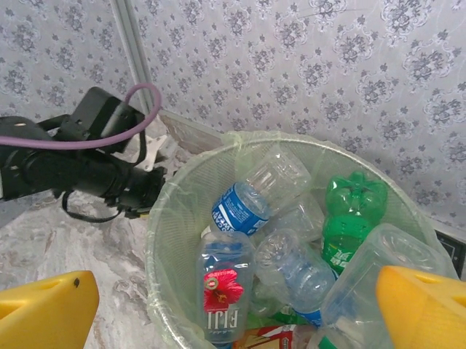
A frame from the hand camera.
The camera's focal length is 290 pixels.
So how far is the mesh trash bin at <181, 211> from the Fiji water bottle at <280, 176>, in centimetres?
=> As the crow flies, the mesh trash bin at <181, 211> to the Fiji water bottle at <280, 176> is 11.8 centimeters.
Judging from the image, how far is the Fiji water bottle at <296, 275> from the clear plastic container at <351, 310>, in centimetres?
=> Measured point to point, the Fiji water bottle at <296, 275> and the clear plastic container at <351, 310> are 6.8 centimeters apart.
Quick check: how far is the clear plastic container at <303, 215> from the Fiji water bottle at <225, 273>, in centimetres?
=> The 3D distance between the clear plastic container at <303, 215> and the Fiji water bottle at <225, 273> comes to 12.6 centimeters.
